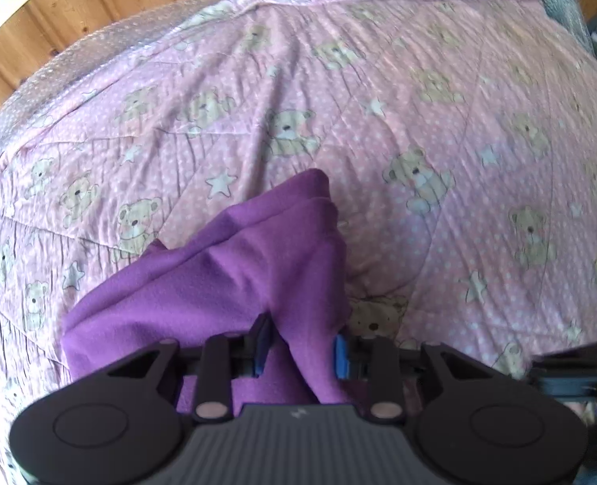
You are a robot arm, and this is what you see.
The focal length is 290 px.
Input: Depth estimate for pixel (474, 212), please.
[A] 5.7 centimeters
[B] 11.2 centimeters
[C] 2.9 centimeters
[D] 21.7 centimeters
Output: D
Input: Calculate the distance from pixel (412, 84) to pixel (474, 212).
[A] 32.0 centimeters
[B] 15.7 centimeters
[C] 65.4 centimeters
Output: B
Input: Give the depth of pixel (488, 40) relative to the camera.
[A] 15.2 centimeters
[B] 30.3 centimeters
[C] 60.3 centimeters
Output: B
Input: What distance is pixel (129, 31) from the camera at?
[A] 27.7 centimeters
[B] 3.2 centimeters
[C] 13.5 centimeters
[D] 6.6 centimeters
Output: A
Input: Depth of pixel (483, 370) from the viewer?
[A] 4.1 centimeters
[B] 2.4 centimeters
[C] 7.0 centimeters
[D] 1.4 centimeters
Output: C
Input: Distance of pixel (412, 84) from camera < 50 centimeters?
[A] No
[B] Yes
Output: B
